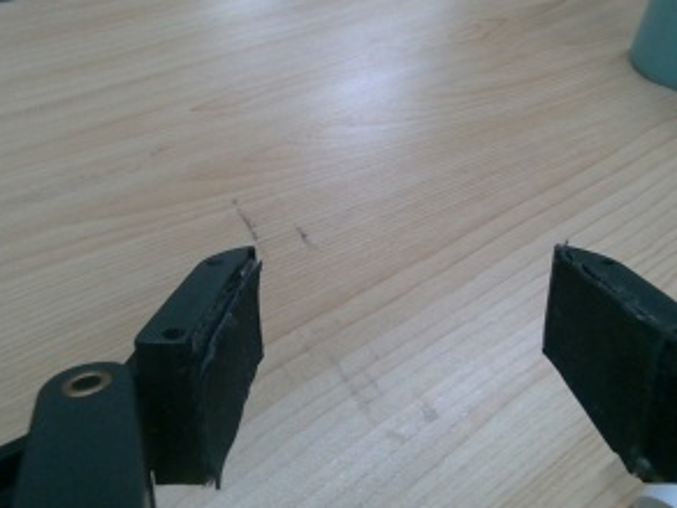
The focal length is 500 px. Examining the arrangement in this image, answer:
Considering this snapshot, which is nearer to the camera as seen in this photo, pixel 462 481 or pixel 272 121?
pixel 462 481

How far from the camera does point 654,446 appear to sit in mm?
72

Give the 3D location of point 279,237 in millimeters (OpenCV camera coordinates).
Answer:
(-28, -8, 239)

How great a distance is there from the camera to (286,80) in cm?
32.4

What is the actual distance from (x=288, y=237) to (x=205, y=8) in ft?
0.776

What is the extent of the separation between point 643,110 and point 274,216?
0.858 feet

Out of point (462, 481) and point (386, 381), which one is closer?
point (462, 481)

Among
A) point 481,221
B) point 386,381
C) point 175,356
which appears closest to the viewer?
point 175,356

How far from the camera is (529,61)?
14.11 inches

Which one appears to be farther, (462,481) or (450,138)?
(450,138)

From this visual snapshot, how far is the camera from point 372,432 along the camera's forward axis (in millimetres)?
183

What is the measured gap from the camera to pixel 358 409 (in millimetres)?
188

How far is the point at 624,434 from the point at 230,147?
9.61 inches

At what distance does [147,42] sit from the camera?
1.118 feet

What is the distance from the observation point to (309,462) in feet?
0.574

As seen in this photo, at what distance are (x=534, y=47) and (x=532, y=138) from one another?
0.114 meters

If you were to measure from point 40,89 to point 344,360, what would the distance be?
0.821ft

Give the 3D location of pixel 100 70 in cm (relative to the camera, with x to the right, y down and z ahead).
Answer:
(-14.9, -11.5, 31.7)

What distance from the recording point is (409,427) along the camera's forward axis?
0.185m

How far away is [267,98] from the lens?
1.015 ft

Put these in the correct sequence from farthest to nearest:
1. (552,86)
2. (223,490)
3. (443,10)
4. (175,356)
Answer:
(443,10), (552,86), (223,490), (175,356)

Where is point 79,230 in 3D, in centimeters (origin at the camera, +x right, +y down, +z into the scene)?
(-12.0, -1.1, 23.5)

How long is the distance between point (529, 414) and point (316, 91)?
225 millimetres
